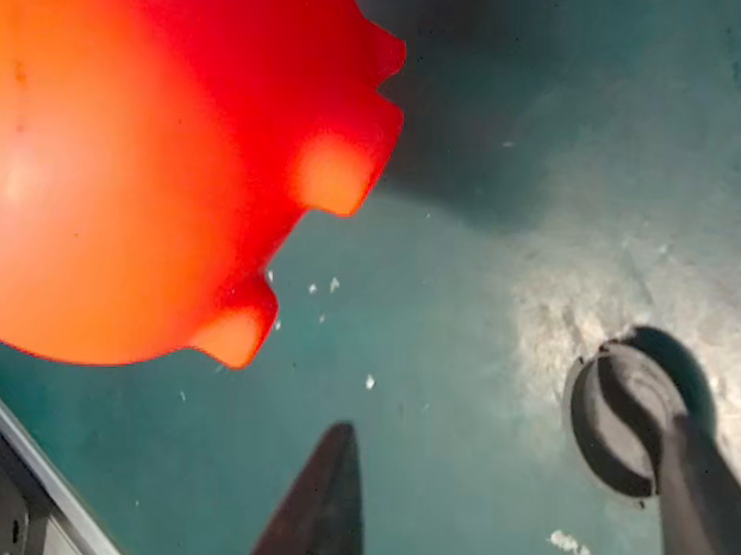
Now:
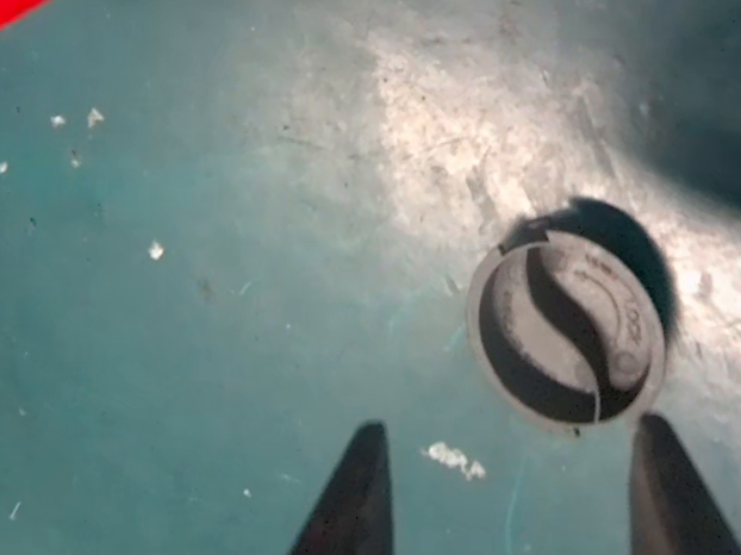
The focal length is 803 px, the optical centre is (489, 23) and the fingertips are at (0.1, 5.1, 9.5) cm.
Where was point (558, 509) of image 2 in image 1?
out of view
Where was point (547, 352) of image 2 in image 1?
[622, 446]
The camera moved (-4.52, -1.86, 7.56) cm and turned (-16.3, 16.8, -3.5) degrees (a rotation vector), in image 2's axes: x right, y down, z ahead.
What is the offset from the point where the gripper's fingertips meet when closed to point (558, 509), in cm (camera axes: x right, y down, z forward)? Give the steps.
In image 1: out of view, so can't triangulate
Estimated depth: about 15.5 cm
Right of the camera: about 1.3 cm
Down from the camera: about 8.8 cm
Offset = (right, down, depth) - fingertips = (1.3, 8.8, 15.5) - (0.1, 5.1, 9.5) = (1.2, 3.7, 6.0) cm
Would the fingertips close on that exact spot? no
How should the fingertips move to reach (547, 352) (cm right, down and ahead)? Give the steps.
In image 1: (622, 446)
Lens distortion: small
Corrected for the turn = (622, 446) rotated by (16.3, -16.8, 3.5) degrees = (365, 184)
Parallax in x = 365 - 547 = -182 px
Pixels from centre = 365 - 489 = -124 px
Depth = (focal length * move right - pixels from centre * move ahead) / parallax = (803 * (-4.52) - (-124) * 7.56) / (-182) = (-3629.56 - (-937.44)) / (-182) = -2692.12 / (-182) = 14.8 cm
Right of the camera: about 1.1 cm
Down from the camera: about 5.7 cm
Offset = (right, down, depth) - fingertips = (1.1, 5.7, 14.8) - (0.1, 5.1, 9.5) = (1.0, 0.6, 5.3) cm
Would the fingertips close on that exact spot? no
